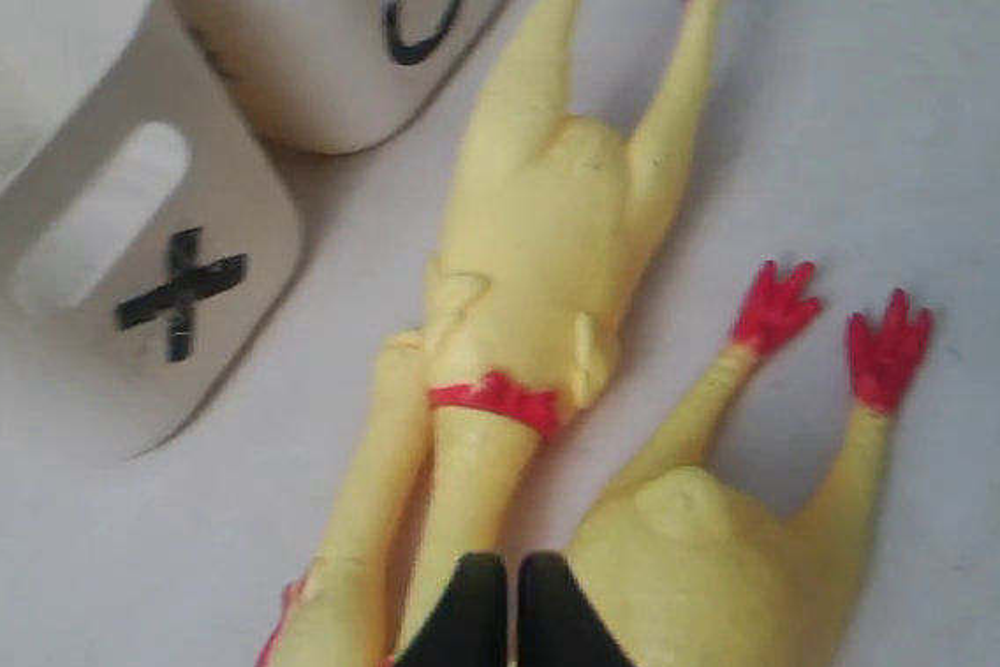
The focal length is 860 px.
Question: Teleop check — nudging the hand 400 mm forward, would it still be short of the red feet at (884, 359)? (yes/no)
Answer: No.

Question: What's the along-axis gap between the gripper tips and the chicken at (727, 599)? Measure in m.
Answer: 0.087

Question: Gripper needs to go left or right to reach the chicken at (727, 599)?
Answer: right

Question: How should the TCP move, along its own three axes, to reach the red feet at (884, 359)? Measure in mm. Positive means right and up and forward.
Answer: (+130, -28, +187)

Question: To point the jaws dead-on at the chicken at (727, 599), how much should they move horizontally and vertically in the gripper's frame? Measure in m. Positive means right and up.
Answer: (+0.055, -0.058)

